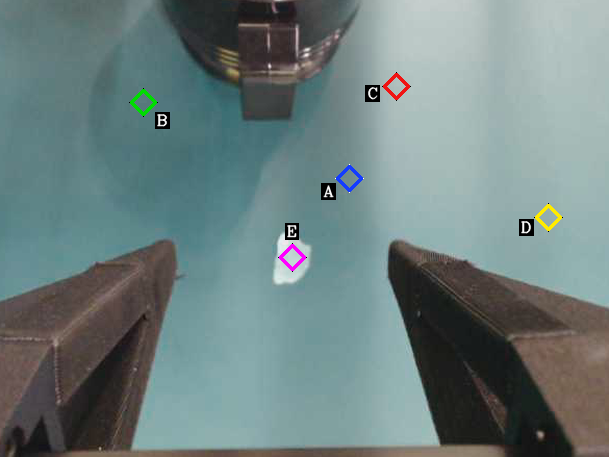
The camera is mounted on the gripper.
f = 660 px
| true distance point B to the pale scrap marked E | 78 mm |
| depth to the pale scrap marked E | 230 mm |
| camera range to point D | 240 mm |
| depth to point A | 238 mm |
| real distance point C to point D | 73 mm |
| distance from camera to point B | 238 mm |
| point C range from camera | 247 mm |
